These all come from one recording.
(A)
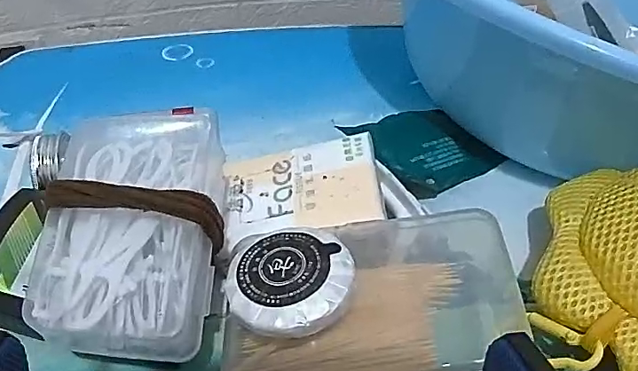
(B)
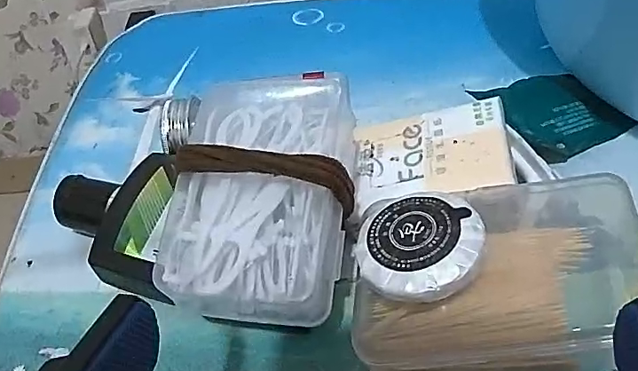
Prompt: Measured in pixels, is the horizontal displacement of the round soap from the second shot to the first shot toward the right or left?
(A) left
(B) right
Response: A

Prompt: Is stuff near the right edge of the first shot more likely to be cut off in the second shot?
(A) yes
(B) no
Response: A

